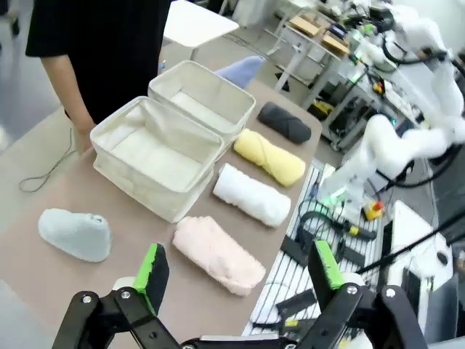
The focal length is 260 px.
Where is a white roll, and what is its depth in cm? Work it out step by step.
Pixel: (256, 198)
Endpoints: (219, 178), (286, 215)
Span in pixels = √((286 − 219)² + (215 − 178)²) = 77 px
True span ≈ 20.3 cm
Distance from the camera = focal length × true span ÷ span in pixels = 260 × 20.3 ÷ 77 = 68.5 cm
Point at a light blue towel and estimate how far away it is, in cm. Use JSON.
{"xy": [241, 72], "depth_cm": 91.3}
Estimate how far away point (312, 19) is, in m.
2.190
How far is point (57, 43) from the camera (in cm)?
47.4
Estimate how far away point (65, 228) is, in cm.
45.3
